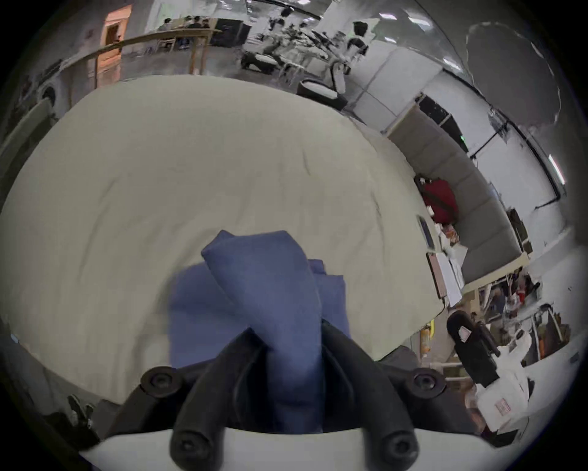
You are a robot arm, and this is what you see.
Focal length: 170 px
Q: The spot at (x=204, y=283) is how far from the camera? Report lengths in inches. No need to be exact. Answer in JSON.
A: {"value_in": 8}
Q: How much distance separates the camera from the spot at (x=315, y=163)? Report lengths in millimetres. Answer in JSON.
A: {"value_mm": 430}
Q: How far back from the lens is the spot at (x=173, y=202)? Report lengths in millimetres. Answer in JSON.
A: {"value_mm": 228}
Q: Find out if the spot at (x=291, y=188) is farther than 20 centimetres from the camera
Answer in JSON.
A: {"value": true}
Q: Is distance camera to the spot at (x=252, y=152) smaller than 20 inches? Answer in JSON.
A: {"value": true}
